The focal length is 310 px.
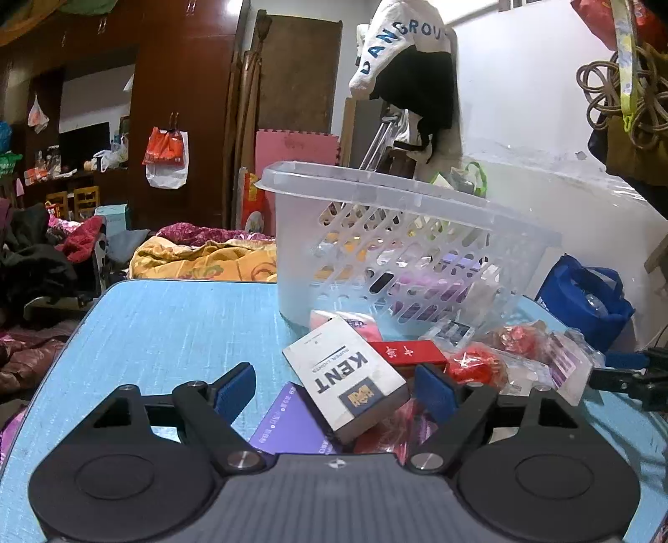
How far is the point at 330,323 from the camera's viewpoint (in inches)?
6.34

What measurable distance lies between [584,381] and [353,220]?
0.750 feet

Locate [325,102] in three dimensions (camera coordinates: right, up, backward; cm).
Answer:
(-8.3, 174.6, -240.3)

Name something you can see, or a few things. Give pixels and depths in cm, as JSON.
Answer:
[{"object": "blue table", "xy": [180, 326], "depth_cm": 23.8}, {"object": "white KENT box", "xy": [347, 382], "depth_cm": 13.2}]

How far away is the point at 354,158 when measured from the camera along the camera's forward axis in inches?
97.73

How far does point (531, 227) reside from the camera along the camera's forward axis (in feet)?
0.723

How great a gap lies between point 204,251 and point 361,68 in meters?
0.916

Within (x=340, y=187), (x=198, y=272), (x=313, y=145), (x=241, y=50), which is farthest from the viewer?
(x=313, y=145)

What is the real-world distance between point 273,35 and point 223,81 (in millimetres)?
851

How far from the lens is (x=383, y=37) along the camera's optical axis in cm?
86.9

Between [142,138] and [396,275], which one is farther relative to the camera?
[142,138]

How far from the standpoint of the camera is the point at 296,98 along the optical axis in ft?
7.605

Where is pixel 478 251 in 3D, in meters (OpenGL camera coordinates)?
(0.120, 0.038, -0.240)

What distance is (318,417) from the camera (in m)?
0.132

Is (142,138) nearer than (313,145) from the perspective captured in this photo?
Yes

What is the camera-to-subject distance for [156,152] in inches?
69.76

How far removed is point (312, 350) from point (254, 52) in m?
2.871

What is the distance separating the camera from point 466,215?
21.1cm
